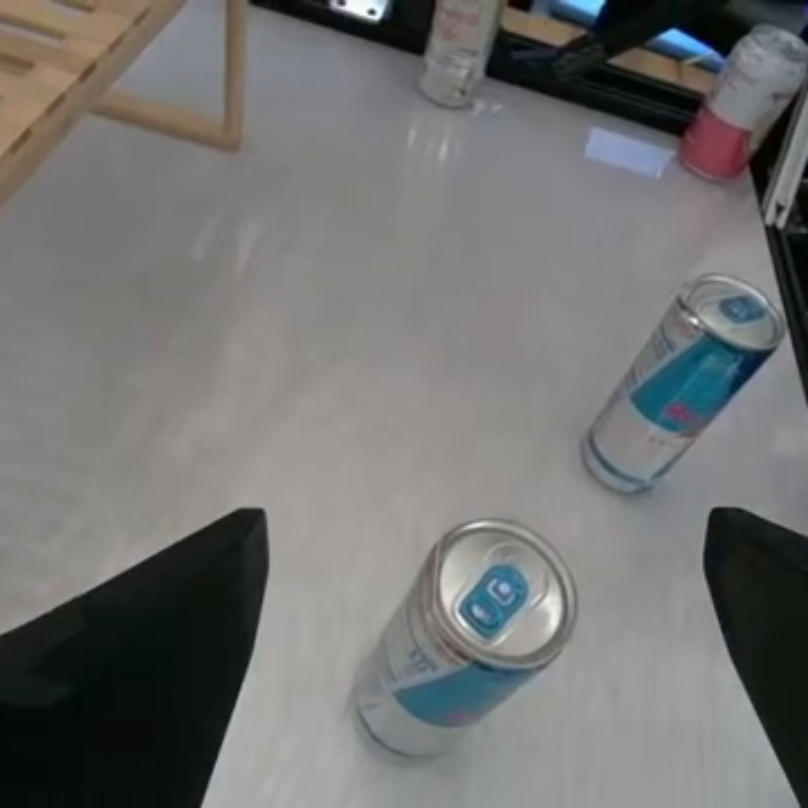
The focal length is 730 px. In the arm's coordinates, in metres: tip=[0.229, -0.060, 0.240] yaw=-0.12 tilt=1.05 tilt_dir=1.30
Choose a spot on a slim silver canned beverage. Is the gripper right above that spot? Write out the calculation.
Slim silver canned beverage: pixel (483, 620)
Where the gripper would land: below the image
Gap right in the image: about 0.042 m
Gap up in the image: about 0.038 m
Image right, in the arm's axes = (cos(yaw), sin(yaw)) = (cos(-0.12), sin(-0.12)) = (0.993, -0.120)
Image up, in the arm's axes = (-sin(yaw), cos(yaw)) = (0.120, 0.993)
Move = gap right * image right + gap up * image up = 0.042 * (0.993, -0.120) + 0.038 * (0.120, 0.993) = (0.046, 0.033) m
New position = tip + move = (0.229, -0.060) + (0.046, 0.033) = (0.275, -0.027) m
Length of the move = sqrt(0.046^2 + 0.033^2) = 0.057 m
Lined up (within 0.02 m)? 0.057 >= 0.02, so no
